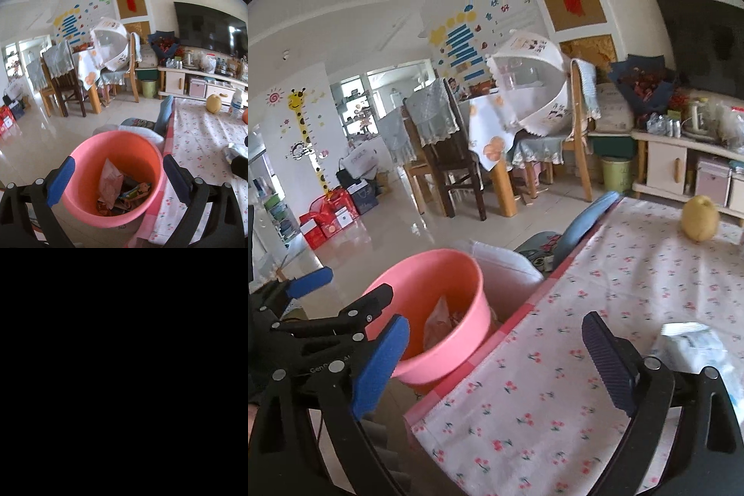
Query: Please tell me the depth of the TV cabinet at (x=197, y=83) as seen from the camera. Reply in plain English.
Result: Approximately 116.5 cm.
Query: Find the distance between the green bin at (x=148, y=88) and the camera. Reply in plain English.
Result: About 153.4 cm.
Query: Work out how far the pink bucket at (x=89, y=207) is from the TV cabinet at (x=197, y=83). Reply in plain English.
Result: It comes to 152.6 cm.
